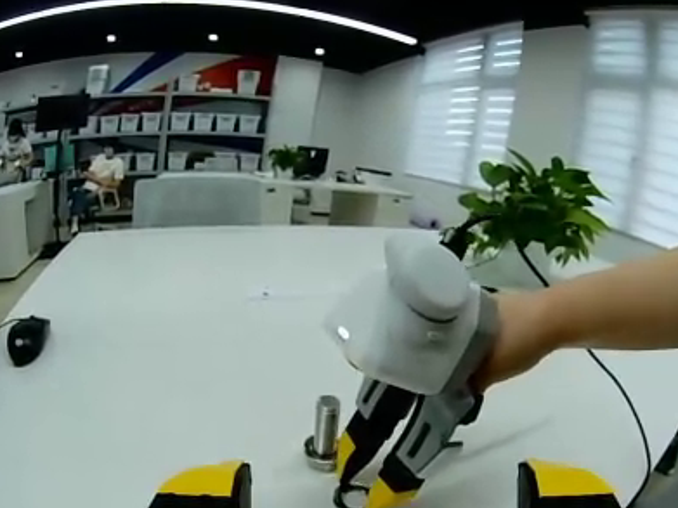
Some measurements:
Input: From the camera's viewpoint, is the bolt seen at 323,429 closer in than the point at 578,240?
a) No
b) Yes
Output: b
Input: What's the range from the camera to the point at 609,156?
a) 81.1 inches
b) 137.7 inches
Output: a
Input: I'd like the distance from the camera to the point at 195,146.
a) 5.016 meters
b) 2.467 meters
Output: a
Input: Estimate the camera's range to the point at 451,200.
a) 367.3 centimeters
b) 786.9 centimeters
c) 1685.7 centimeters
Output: a
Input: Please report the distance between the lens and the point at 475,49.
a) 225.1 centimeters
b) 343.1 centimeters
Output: b
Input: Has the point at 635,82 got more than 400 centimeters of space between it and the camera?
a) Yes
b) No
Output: b
